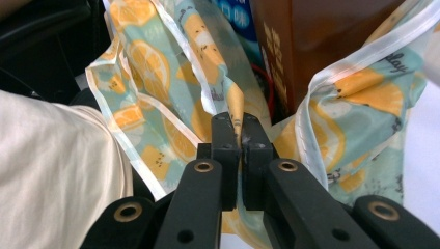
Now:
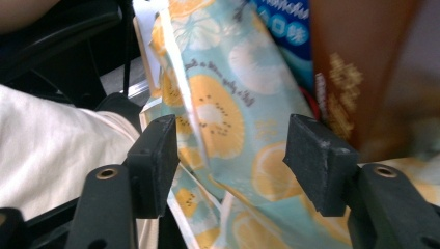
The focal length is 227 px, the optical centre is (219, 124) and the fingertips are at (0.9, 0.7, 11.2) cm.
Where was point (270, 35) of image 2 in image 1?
[228, 22]
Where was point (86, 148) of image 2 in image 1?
[57, 137]
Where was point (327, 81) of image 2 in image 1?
[266, 52]
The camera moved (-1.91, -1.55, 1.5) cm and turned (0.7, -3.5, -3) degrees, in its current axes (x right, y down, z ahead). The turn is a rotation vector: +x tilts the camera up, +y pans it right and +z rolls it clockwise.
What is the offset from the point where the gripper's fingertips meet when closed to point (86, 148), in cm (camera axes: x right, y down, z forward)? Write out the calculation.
Same point in image 1: (57, 137)
Lens distortion: small
Corrected for the turn = (57, 137) rotated by (-0.7, 3.5, 3) degrees = (76, 131)
Shift in y = 131 - 148 = -17 px
Pixels from centre = 131 - 124 = 7 px
Depth = (focal length * move down - pixels from centre * move ahead) / shift = (227 * (-1.55) - 7 * 1.5) / (-17) = (-351.85 - 10.5) / (-17) = -362.35 / (-17) = 21.3 cm
Right of the camera = (x - centre x) * depth / focal length = (86 - 219) * 21.3 / 227 = -12.5 cm
Down from the camera = (y - centre y) * depth / focal length = (148 - 124) * 21.3 / 227 = 2.3 cm
Offset = (right, down, depth) - fingertips = (-12.5, 2.3, 21.3) - (0.9, 0.7, 11.2) = (-13.4, 1.6, 10.1) cm
Would closing now pinch that exact spot? no
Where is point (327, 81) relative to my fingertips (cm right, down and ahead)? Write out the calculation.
Same point in image 1: (266, 52)
Lens distortion: small
Corrected for the turn = (266, 52) rotated by (-0.7, 3.5, 3) degrees = (284, 57)
Shift in x = 284 - 327 = -43 px
Pixels from centre = 284 - 219 = 65 px
Depth = (focal length * move right - pixels from centre * move ahead) / shift = (227 * (-1.91) - 65 * 1.5) / (-43) = (-433.57 - 97.5) / (-43) = -531.07 / (-43) = 12.4 cm
Right of the camera = (x - centre x) * depth / focal length = (327 - 219) * 12.4 / 227 = 5.9 cm
Down from the camera = (y - centre y) * depth / focal length = (81 - 124) * 12.4 / 227 = -2.3 cm
Offset = (right, down, depth) - fingertips = (5.9, -2.3, 12.4) - (0.9, 0.7, 11.2) = (5.0, -3.0, 1.2) cm
Would closing now pinch that exact spot? no
